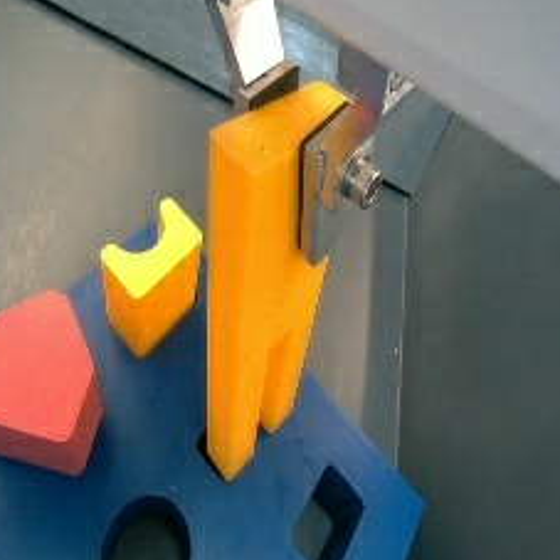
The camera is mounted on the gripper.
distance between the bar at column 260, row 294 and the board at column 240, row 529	11 cm
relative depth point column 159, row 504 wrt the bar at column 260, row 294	6 cm
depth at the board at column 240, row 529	21 cm
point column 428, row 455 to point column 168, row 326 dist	20 cm
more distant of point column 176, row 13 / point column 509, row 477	point column 176, row 13
